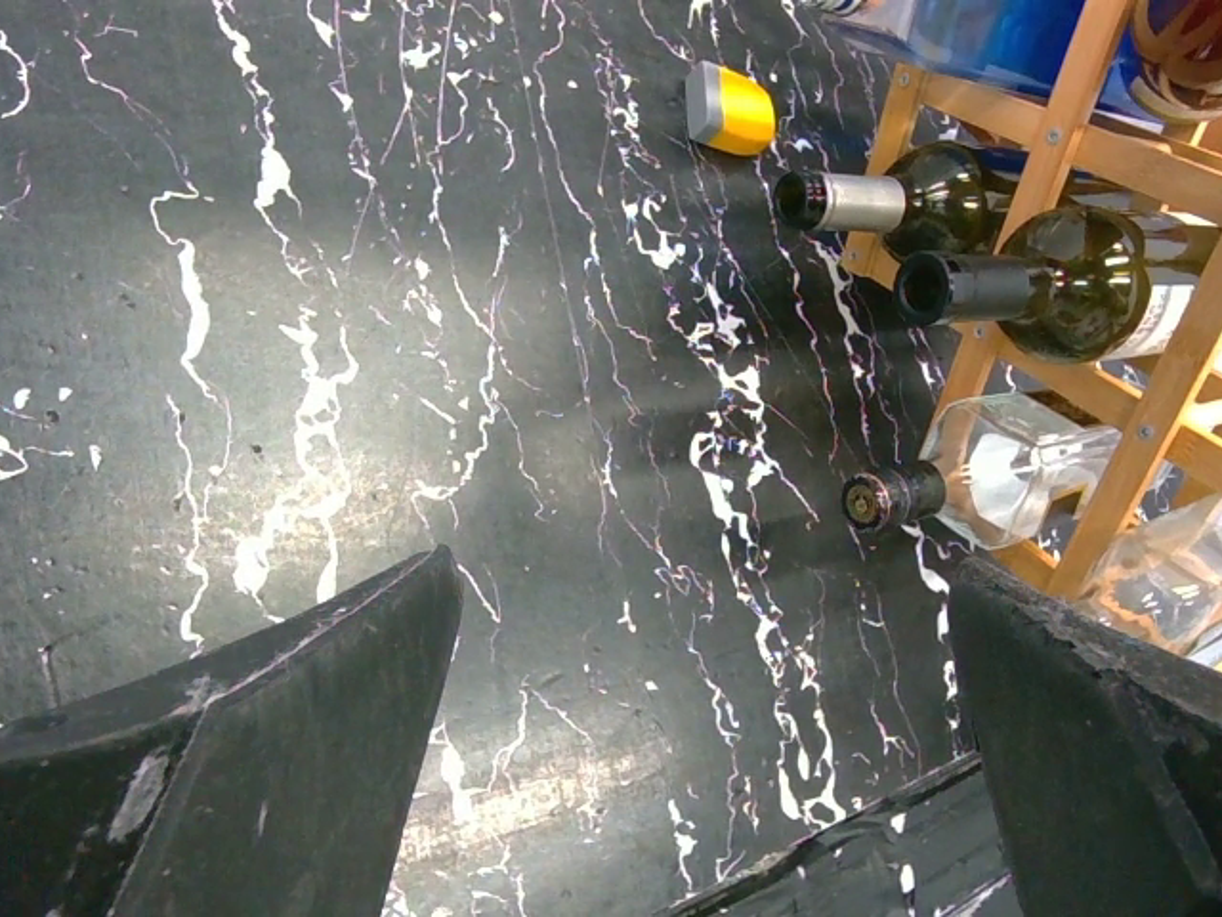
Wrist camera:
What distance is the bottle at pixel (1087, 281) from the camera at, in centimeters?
It's roughly 36.4 centimeters from the lens.
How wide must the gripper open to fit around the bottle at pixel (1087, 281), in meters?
0.071 meters, roughly.
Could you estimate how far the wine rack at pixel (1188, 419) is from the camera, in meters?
0.386 meters.
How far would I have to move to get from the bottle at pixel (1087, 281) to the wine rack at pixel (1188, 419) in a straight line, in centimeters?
That's roughly 8.6 centimeters.
